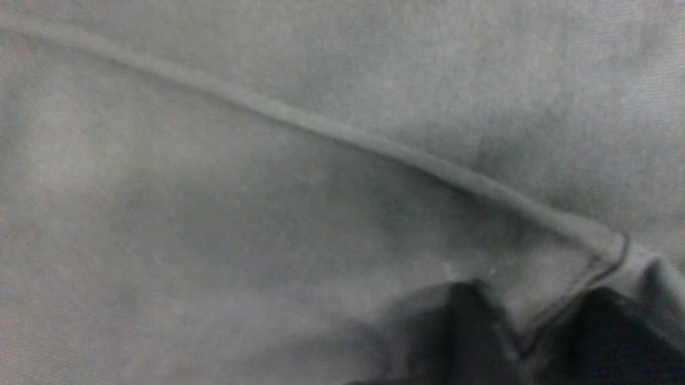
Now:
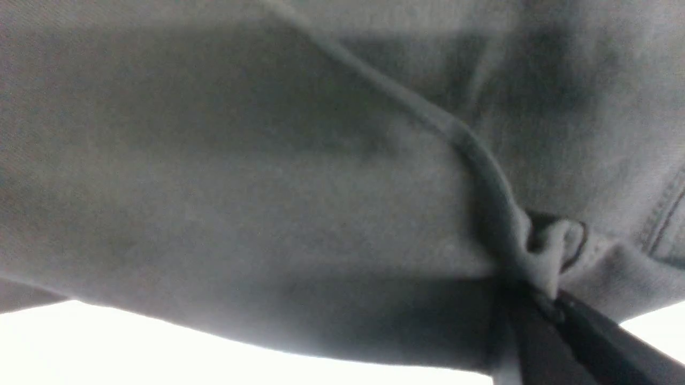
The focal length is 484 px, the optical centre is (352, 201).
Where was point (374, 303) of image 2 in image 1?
out of view
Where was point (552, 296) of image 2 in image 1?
on the gripper
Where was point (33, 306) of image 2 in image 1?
out of view
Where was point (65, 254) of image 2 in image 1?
out of view
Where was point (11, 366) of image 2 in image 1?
out of view
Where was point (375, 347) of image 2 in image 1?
out of view
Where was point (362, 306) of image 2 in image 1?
out of view
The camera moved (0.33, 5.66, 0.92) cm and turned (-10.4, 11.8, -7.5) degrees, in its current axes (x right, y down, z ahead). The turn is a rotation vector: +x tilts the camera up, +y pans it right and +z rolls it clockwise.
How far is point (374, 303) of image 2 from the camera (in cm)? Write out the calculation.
Same point in image 1: out of view, so can't triangulate
Depth by eye ≈ 13.6 cm
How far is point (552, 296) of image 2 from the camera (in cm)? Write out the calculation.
Same point in image 1: it moves with the camera, so can't triangulate
Depth by eye ≈ 10.5 cm
